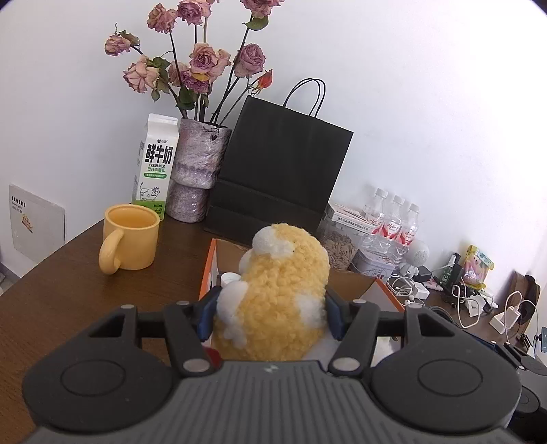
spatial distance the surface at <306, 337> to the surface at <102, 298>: 0.303 metres
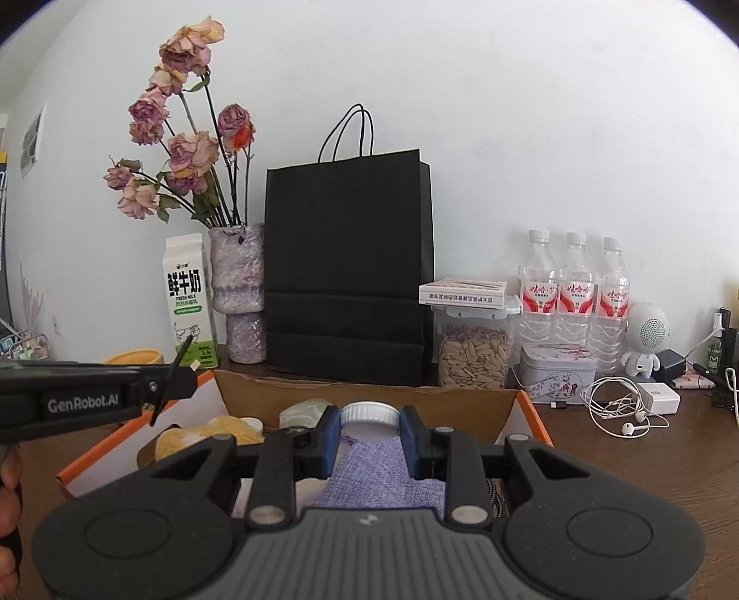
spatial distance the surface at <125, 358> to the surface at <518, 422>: 0.487 metres
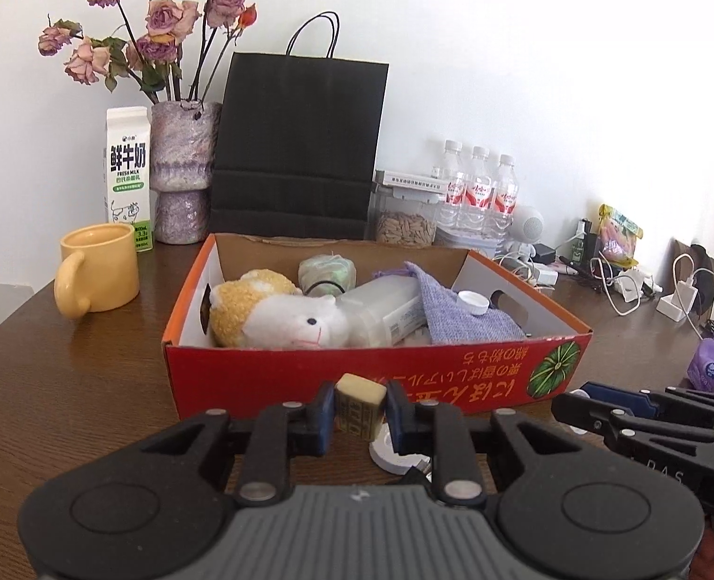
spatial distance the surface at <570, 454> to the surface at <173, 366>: 0.181 metres
